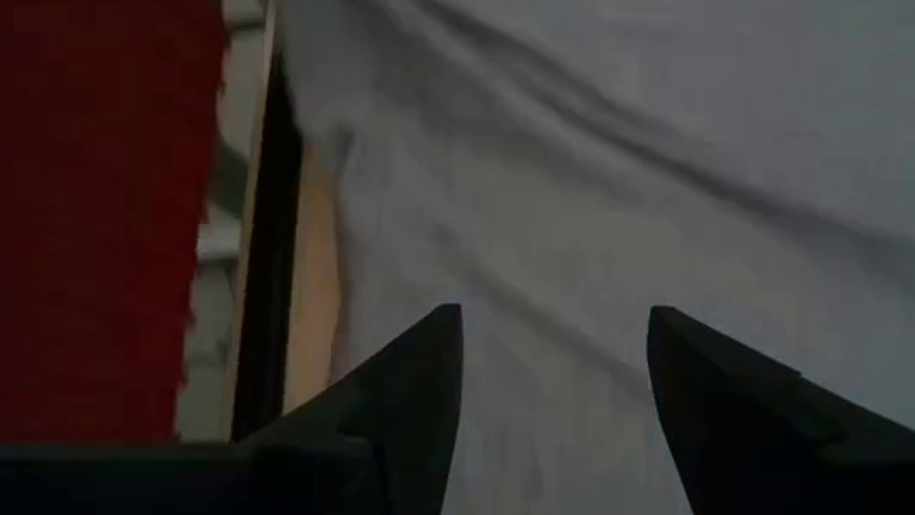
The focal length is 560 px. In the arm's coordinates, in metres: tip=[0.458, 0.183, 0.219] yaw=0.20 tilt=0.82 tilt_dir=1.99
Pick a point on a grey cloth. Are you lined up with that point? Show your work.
Grey cloth: pixel (734, 147)
Where the gripper would land, going straight down: (624, 438)
Offset right in the image: about 0.080 m
Offset up in the image: about 0.164 m
Image right, in the arm's axes = (cos(yaw), sin(yaw)) = (cos(0.20), sin(0.20)) = (0.980, 0.199)
Image up, in the arm's axes = (-sin(yaw), cos(yaw)) = (-0.199, 0.980)
Move = offset right * image right + offset up * image up = 0.080 * (0.980, 0.199) + 0.164 * (-0.199, 0.980) = (0.046, 0.177) m
Goal = tip + move = (0.458, 0.183) + (0.046, 0.177) = (0.504, 0.360) m
Length of the move = sqrt(0.046^2 + 0.177^2) = 0.183 m
Lined up (within 0.02 m)? 0.183 >= 0.02, so no
